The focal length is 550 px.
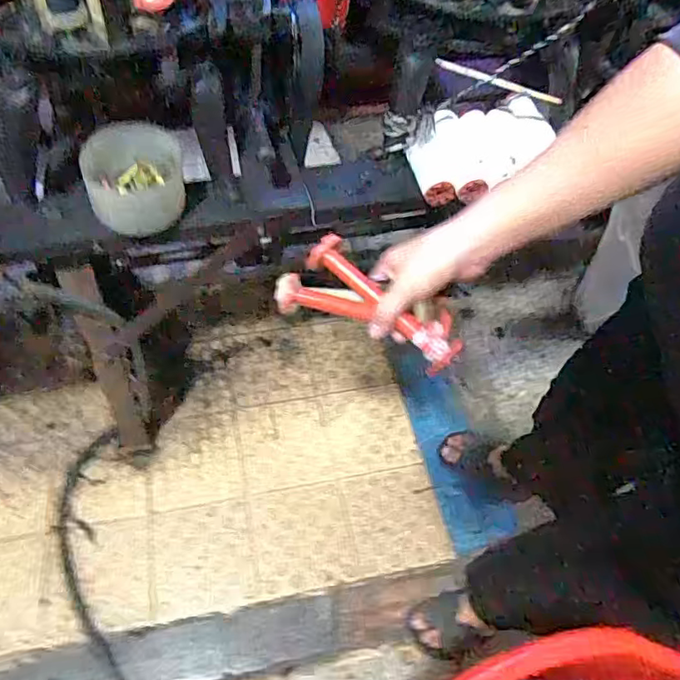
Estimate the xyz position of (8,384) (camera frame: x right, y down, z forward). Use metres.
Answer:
(-0.761, 0.099, 1.198)

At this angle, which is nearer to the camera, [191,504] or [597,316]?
[191,504]

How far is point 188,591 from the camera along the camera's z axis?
3.457ft

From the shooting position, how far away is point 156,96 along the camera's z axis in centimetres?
59.8

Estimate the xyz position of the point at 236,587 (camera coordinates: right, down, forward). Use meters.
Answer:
(-0.201, 0.463, 1.071)

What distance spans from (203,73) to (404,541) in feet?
3.12

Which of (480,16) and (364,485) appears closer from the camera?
(480,16)

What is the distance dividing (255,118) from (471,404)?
885 millimetres

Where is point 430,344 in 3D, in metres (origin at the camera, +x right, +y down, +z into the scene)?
(0.078, 0.002, 0.501)

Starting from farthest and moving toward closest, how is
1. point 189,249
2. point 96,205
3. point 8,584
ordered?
point 8,584
point 189,249
point 96,205

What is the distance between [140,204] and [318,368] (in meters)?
0.77

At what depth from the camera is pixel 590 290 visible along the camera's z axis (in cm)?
141.7

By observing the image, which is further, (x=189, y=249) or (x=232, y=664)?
(x=232, y=664)

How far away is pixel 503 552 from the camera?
115.8 cm

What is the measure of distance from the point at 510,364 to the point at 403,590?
59.3 centimetres

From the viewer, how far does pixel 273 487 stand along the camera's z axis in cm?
117.5

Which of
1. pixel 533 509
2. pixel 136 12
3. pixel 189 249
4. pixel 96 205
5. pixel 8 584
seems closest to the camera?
pixel 136 12

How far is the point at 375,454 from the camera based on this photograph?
1248 millimetres

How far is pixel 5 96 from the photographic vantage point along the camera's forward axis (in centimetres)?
61.8

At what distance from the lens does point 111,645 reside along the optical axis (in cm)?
99.9

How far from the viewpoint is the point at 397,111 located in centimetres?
71.9

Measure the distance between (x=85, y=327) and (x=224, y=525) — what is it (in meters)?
0.53

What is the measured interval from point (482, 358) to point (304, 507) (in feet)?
1.89
